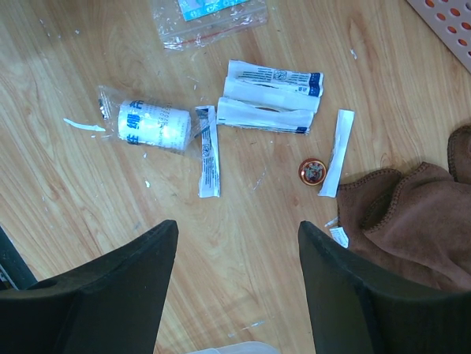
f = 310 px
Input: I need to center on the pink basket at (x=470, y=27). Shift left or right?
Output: right
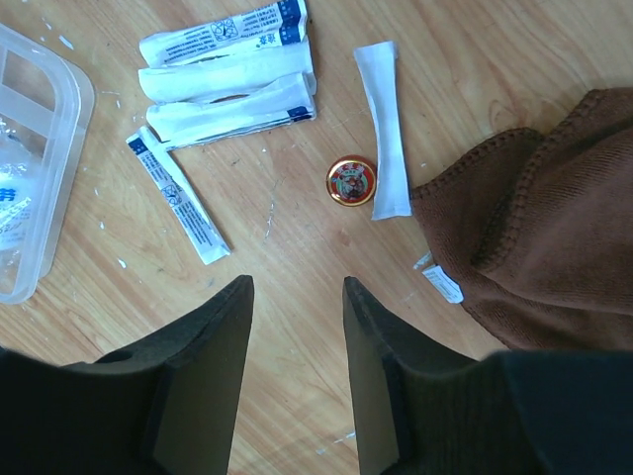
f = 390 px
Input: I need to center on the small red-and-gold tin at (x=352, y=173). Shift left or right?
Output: right
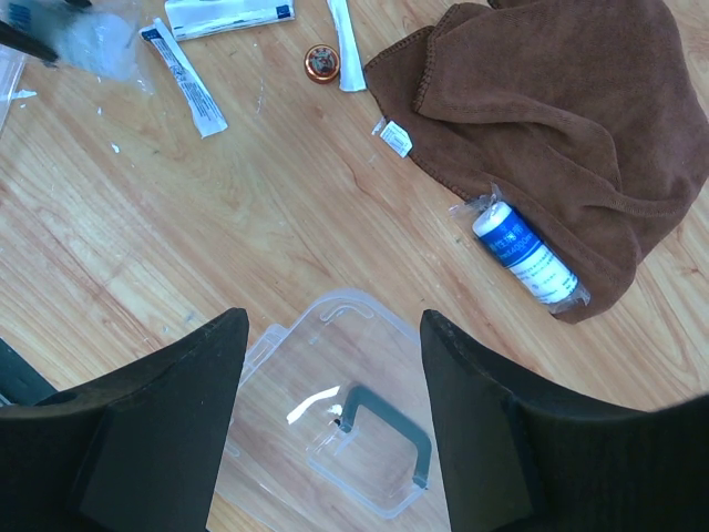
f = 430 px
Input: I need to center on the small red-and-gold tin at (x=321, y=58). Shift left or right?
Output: left
